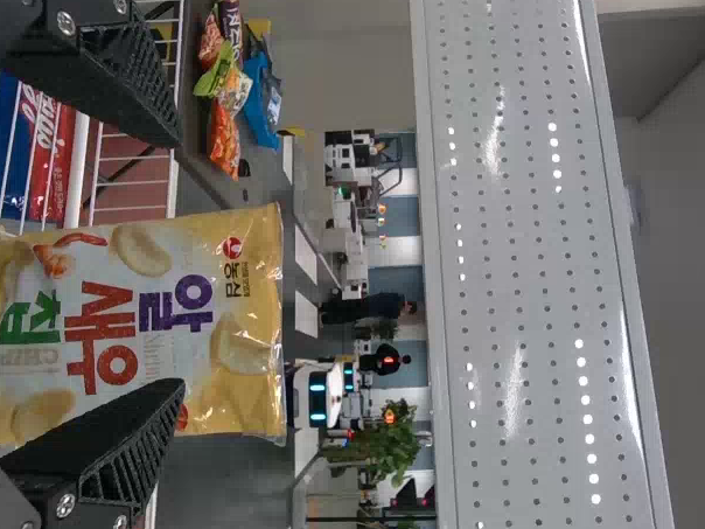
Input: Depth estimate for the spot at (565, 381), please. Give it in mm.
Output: 383 mm
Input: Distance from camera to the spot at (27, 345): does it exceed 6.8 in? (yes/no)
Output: yes
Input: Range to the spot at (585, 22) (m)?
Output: 0.452 m
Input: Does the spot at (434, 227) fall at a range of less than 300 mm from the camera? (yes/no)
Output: no
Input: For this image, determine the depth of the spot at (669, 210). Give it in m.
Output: 2.159 m
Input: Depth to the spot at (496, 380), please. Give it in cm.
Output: 38.9 cm
